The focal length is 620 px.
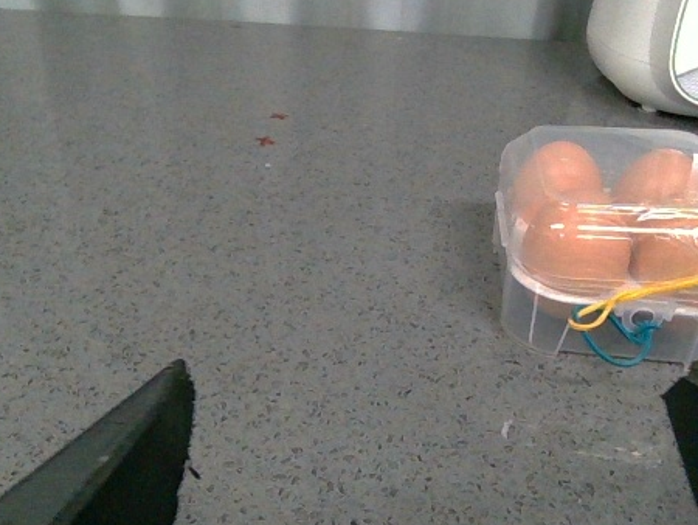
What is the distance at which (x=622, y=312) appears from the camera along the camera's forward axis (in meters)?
0.23

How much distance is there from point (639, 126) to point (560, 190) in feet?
0.89

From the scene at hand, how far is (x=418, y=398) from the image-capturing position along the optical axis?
0.23 meters

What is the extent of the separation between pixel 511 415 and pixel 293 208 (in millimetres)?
175

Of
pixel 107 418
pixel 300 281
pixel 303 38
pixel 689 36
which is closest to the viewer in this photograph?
pixel 107 418

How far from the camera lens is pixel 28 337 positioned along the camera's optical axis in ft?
0.82

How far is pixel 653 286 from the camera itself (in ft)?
0.74

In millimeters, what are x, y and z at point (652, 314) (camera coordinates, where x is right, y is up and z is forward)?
(113, -19, 225)

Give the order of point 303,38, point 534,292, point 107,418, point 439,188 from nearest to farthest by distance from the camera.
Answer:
point 107,418, point 534,292, point 439,188, point 303,38

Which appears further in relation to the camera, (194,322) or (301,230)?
(301,230)

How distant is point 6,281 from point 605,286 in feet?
0.83

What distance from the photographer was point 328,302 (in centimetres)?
27.6

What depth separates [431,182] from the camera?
0.38m

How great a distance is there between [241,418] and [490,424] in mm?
88

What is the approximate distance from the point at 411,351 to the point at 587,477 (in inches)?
3.15

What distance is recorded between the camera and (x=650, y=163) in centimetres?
27.3

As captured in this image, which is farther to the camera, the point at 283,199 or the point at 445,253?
the point at 283,199

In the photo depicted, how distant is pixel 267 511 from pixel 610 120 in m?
0.42

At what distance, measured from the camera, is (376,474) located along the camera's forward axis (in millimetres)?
200

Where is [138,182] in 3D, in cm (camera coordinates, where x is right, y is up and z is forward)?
(-12.3, 4.7, 36.9)

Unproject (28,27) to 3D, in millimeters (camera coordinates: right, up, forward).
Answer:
(-340, 250, 665)

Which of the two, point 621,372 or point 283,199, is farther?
point 283,199

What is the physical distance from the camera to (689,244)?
0.729 ft
